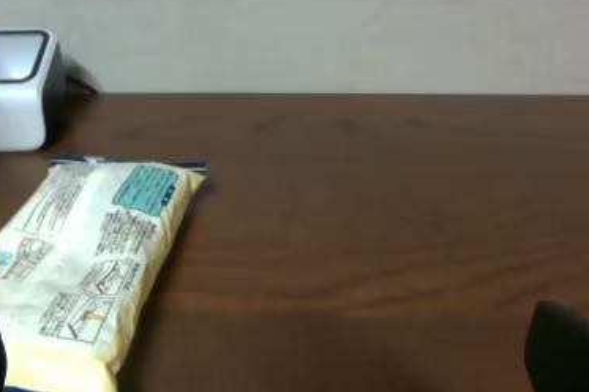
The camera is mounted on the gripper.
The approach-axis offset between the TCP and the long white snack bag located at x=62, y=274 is 17.0 centimeters.
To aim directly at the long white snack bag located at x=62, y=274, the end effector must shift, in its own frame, down.
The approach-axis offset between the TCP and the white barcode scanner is 37.8 centimeters.
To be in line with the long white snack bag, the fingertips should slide 11.3 centimeters to the left.
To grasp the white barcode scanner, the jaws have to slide left.
